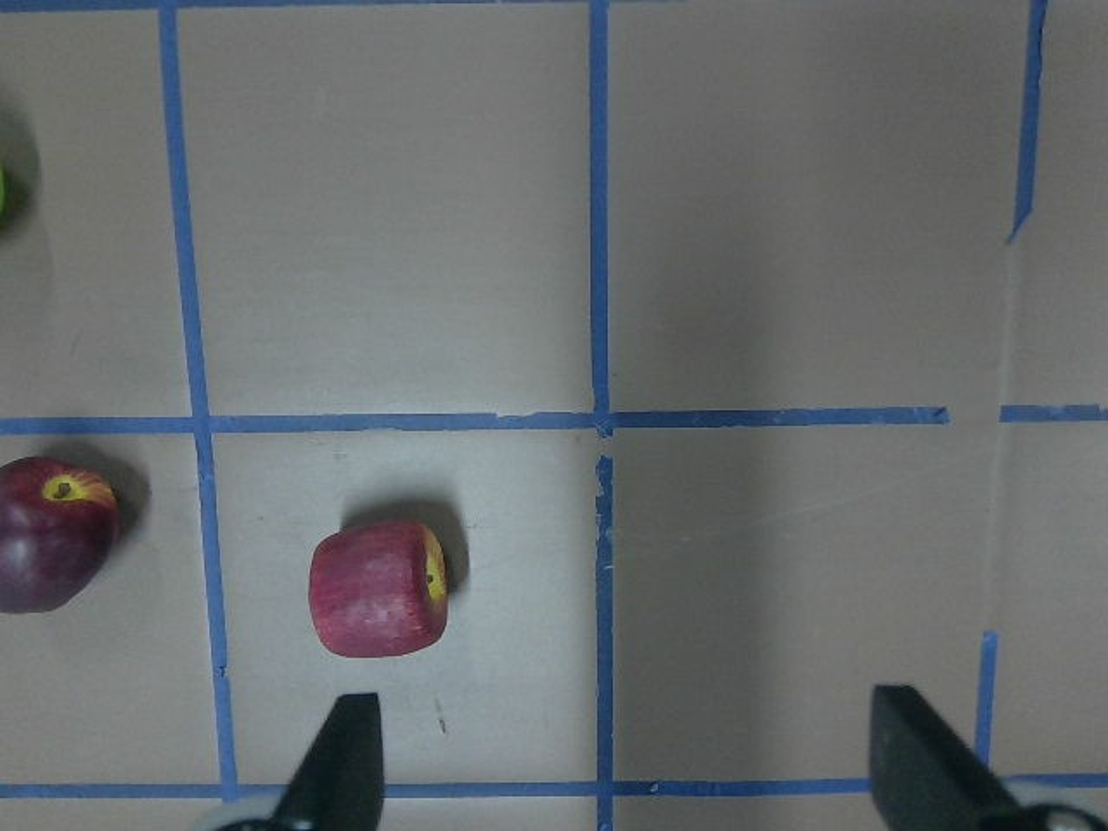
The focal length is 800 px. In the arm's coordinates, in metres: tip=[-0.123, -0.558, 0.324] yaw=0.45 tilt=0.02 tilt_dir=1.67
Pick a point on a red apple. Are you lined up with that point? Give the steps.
Red apple: at (378, 575)
Where the gripper would land: (580, 463)
Gap right in the image ≈ -0.110 m
Gap up in the image ≈ -0.048 m
Image right, in the arm's axes = (cos(yaw), sin(yaw)) = (cos(0.45), sin(0.45)) = (0.900, 0.435)
Image up, in the arm's axes = (-sin(yaw), cos(yaw)) = (-0.435, 0.900)
Move = gap right × image right + gap up × image up = -0.110 × (0.900, 0.435) + (-0.048) × (-0.435, 0.900) = (-0.078, -0.091) m
New position = tip + move = (-0.123, -0.558) + (-0.078, -0.091) = (-0.201, -0.649) m
Distance to move = √((-0.078)² + (-0.091)²) = 0.120 m
Lined up (within 0.02 m)? 0.120 ≥ 0.02, so no
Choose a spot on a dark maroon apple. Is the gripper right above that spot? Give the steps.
Dark maroon apple: at (59, 511)
Where the gripper would land: (580, 463)
Gap right in the image ≈ -0.286 m
Gap up in the image ≈ -0.012 m
Image right, in the arm's axes = (cos(yaw), sin(yaw)) = (cos(0.45), sin(0.45)) = (0.900, 0.435)
Image up, in the arm's axes = (-sin(yaw), cos(yaw)) = (-0.435, 0.900)
Move = gap right × image right + gap up × image up = -0.286 × (0.900, 0.435) + (-0.012) × (-0.435, 0.900) = (-0.252, -0.135) m
New position = tip + move = (-0.123, -0.558) + (-0.252, -0.135) = (-0.375, -0.693) m
Distance to move = √((-0.252)² + (-0.135)²) = 0.286 m
Lined up (within 0.02 m)? 0.286 ≥ 0.02, so no
